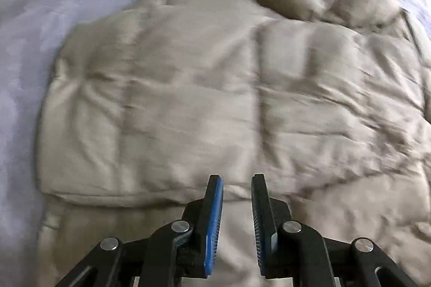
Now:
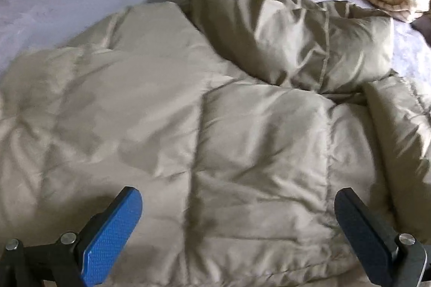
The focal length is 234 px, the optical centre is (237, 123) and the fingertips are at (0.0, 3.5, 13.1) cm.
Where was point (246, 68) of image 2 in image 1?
[283, 12]
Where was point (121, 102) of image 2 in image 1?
[189, 41]
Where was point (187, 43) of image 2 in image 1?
out of view
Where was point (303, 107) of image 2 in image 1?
[334, 35]
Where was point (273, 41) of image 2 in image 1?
out of view
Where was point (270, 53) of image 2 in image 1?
out of view
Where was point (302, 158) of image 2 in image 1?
[341, 71]
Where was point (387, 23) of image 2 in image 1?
out of view
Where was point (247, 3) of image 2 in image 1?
out of view
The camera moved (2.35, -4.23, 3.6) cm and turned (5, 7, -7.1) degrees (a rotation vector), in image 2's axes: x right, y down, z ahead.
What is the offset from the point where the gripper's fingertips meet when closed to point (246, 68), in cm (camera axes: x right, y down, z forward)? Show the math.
In image 1: (283, 12)
Lens distortion: too large to triangulate
Depth by eye ≈ 19.2 cm
Right of the camera ≈ 0.8 cm
Down from the camera ≈ -4.7 cm
From the fingertips = (right, down, depth) - fingertips = (0.8, -4.7, 19.2) - (0.0, 3.5, 13.1) = (0.8, -8.2, 6.1) cm
Between the fingers? no
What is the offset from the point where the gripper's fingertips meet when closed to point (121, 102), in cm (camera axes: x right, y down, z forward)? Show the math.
In image 1: (189, 41)
Lens distortion: too large to triangulate
Depth by eye ≈ 13.6 cm
Right of the camera ≈ -7.4 cm
Down from the camera ≈ -1.3 cm
From the fingertips = (right, down, depth) - fingertips = (-7.4, -1.3, 13.6) - (0.0, 3.5, 13.1) = (-7.4, -4.8, 0.5) cm
Between the fingers? no
